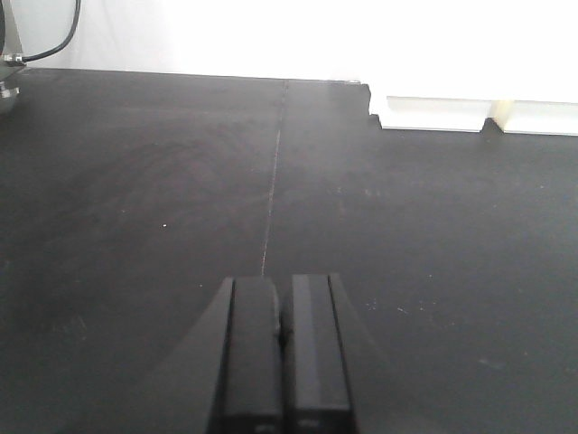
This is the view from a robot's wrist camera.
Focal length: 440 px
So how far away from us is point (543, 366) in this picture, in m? 0.285
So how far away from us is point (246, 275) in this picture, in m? 0.345
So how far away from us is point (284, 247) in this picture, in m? 0.377
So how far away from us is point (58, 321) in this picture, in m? 0.303
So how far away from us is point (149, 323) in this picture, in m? 0.303
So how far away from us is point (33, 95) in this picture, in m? 0.660
